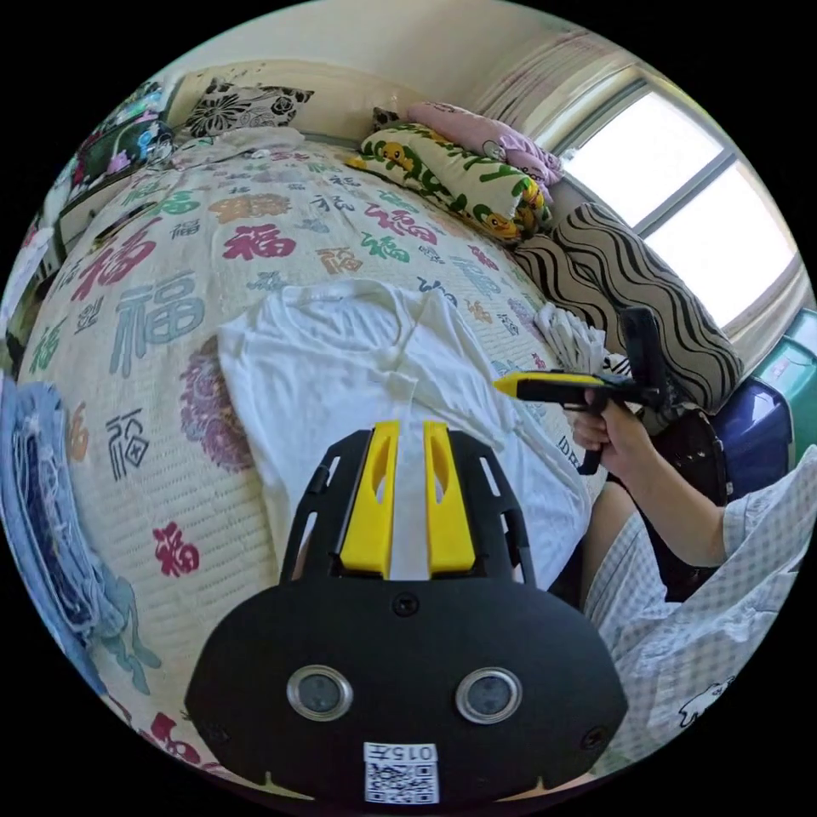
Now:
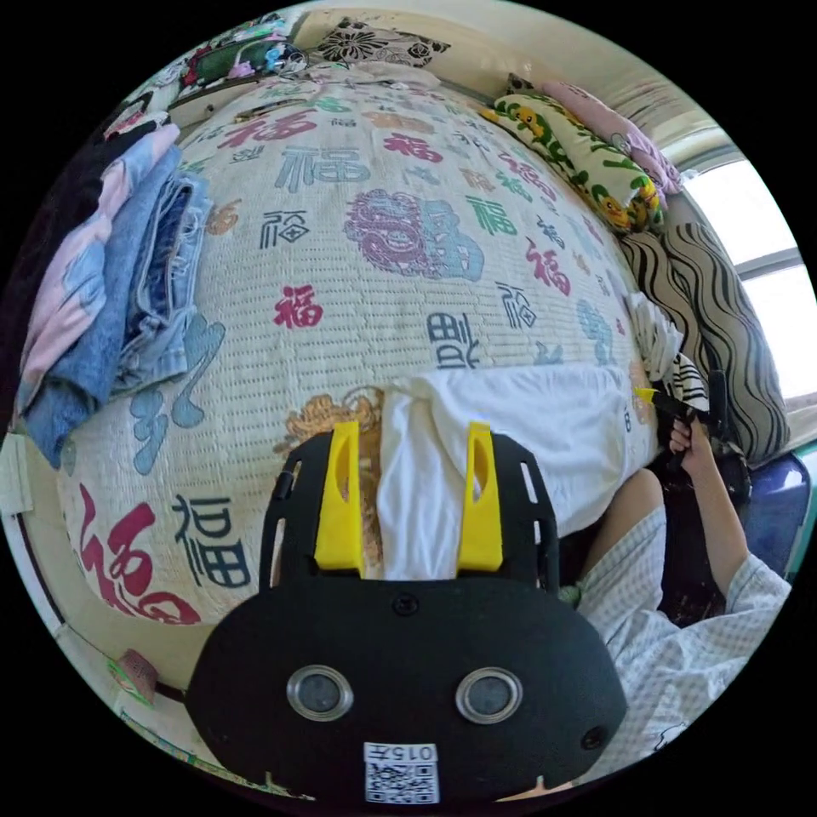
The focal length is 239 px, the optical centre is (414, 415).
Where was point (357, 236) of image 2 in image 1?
[198, 431]
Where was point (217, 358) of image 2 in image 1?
[140, 612]
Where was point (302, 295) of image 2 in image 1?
[172, 536]
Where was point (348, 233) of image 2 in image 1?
[188, 431]
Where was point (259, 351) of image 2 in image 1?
[168, 603]
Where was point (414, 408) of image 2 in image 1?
hidden
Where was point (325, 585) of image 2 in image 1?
on the gripper
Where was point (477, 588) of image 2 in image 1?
on the gripper
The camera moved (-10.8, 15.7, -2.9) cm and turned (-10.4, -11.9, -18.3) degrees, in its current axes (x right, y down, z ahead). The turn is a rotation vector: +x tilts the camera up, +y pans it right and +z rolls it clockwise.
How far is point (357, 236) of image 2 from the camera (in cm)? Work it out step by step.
In image 1: (198, 431)
Lens distortion: too large to triangulate
Depth by eye ≈ 27.8 cm
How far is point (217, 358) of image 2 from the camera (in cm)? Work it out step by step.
In image 1: (140, 612)
Lens distortion: too large to triangulate
Depth by eye ≈ 20.8 cm
